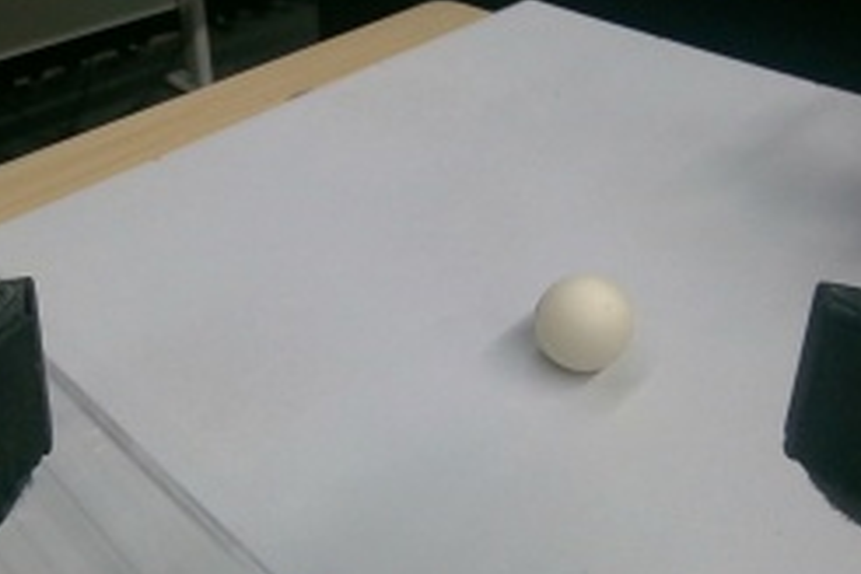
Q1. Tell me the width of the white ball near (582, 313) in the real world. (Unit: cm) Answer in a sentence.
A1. The breadth of the white ball near (582, 313) is about 3.8 centimeters.

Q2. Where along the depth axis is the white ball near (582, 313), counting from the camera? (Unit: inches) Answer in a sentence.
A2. The white ball near (582, 313) has a depth from the camera of 12.1 inches.

